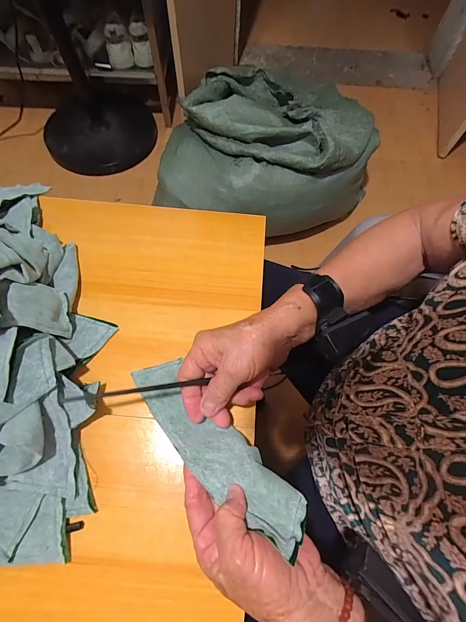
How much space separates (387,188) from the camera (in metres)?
1.280

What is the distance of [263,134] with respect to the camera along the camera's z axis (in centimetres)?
81.2

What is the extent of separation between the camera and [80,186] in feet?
3.638

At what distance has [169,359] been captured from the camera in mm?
368

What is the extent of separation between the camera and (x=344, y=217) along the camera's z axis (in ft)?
3.560

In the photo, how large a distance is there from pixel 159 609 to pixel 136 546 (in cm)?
5.5

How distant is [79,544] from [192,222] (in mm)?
398

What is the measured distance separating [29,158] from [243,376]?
4.240ft

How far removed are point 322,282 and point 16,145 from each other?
4.460 feet

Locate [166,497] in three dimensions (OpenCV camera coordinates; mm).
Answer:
(-68, 192, 314)

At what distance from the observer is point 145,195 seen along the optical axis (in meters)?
1.153

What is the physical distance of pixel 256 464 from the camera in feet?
0.897

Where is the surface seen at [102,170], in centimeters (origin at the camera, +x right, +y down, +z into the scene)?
(-49.8, -53.7, 116.6)

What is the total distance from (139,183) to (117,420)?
1032 mm

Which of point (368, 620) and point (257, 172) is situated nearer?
point (368, 620)

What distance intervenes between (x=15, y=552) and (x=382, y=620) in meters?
0.320

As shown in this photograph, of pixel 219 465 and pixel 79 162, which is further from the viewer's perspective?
pixel 79 162

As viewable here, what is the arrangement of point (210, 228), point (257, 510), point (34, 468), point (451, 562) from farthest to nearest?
1. point (210, 228)
2. point (34, 468)
3. point (257, 510)
4. point (451, 562)

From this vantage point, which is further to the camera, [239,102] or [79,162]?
[79,162]

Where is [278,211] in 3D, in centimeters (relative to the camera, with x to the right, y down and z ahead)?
(13.4, -29.0, 88.7)

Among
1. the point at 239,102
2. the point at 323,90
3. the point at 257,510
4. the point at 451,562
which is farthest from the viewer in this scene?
the point at 323,90

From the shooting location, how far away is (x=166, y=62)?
3.271ft

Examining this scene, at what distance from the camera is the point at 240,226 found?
0.447 metres
